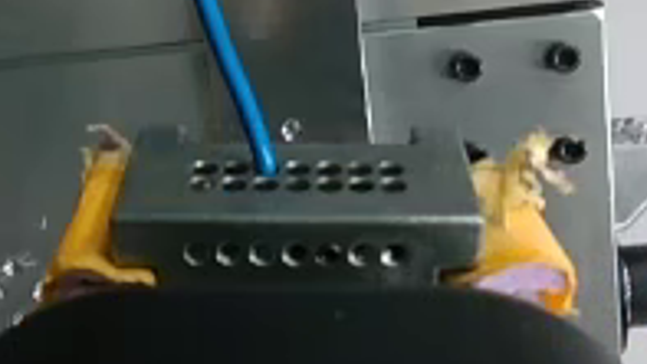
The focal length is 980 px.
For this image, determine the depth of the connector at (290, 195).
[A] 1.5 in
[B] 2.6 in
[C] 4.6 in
C
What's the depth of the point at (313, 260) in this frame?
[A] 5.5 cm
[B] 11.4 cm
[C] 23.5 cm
B
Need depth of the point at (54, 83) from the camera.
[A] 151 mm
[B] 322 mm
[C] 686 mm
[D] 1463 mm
B
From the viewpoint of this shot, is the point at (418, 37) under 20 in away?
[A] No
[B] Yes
B
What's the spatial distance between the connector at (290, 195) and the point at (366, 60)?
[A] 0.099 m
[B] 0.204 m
B
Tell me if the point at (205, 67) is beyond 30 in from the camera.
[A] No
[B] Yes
A
